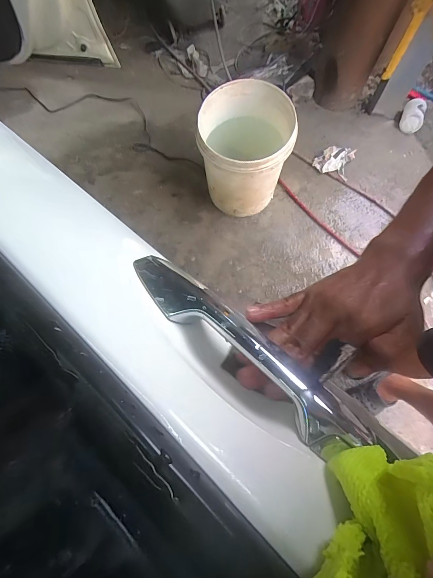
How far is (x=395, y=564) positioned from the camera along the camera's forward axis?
0.12m

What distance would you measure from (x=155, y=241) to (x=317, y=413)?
1165 mm

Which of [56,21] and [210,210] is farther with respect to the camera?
[210,210]

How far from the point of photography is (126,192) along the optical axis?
4.413 ft

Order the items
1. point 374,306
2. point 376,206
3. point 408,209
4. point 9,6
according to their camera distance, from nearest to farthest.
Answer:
1. point 374,306
2. point 408,209
3. point 9,6
4. point 376,206

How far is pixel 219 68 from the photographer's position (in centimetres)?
152.1

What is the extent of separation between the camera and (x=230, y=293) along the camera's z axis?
1208mm

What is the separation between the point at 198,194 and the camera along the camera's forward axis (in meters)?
1.33

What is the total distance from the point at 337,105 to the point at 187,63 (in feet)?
2.46

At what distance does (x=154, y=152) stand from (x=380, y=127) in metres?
1.01

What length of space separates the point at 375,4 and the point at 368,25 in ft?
0.26

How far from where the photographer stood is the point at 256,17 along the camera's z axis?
1620 millimetres

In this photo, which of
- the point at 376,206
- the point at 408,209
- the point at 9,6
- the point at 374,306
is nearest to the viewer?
the point at 374,306

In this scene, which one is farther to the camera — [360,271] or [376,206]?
[376,206]

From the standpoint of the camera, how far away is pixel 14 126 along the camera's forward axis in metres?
1.32

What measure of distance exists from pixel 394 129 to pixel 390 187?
29.5cm

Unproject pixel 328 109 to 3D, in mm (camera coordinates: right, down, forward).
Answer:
(502, -803, 1424)

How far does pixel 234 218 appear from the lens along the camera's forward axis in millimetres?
1304

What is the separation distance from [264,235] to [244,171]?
360mm

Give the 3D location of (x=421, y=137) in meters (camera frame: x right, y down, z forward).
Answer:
(0.917, -0.678, 1.420)

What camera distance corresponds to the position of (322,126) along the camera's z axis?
4.613 feet

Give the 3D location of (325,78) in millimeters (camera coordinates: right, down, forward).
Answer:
(467, -900, 1359)
